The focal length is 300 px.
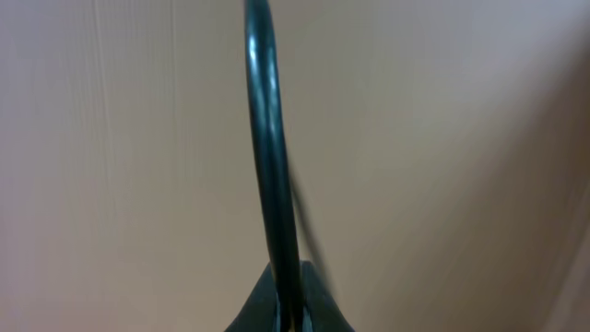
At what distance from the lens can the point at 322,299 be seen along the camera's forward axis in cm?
6.7
